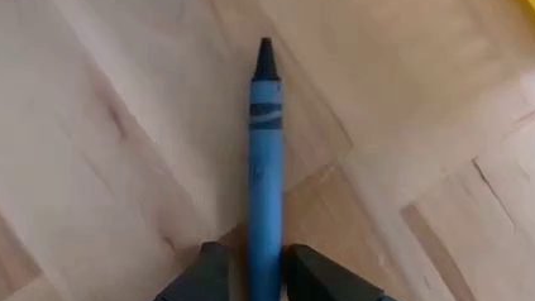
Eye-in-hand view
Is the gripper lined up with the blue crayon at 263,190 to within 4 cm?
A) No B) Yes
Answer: B
